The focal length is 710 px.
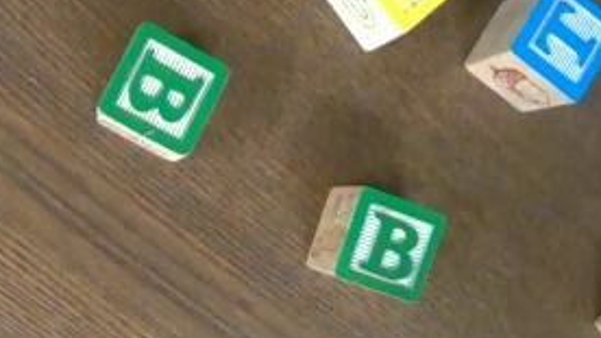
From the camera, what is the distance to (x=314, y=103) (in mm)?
250

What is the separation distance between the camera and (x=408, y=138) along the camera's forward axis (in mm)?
259

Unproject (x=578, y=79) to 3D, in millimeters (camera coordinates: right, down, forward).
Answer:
(89, -28, 241)

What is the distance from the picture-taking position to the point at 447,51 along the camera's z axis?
26.5 cm

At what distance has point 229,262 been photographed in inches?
9.44

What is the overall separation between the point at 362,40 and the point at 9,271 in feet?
0.465

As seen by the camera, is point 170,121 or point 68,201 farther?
point 68,201

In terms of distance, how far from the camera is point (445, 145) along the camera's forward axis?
263 mm

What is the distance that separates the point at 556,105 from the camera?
25.2 cm

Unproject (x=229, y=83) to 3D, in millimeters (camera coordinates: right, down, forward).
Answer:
(-25, -28, 243)

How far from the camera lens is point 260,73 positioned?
24.6 cm

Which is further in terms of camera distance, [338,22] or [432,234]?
[338,22]

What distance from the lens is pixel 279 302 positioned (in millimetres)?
244

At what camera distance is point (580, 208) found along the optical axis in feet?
0.909

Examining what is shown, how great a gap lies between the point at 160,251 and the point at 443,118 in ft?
0.366

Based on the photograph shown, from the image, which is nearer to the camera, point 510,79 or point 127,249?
point 127,249

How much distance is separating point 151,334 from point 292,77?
0.328 ft

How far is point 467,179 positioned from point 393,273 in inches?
2.35

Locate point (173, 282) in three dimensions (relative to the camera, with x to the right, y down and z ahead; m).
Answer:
(-0.043, 0.038, 0.234)

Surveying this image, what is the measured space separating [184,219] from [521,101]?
0.414ft

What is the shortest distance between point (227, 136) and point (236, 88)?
0.016 m

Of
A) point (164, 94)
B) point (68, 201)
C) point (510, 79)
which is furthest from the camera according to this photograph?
point (510, 79)

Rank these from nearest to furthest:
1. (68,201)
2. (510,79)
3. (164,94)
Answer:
1. (164,94)
2. (68,201)
3. (510,79)
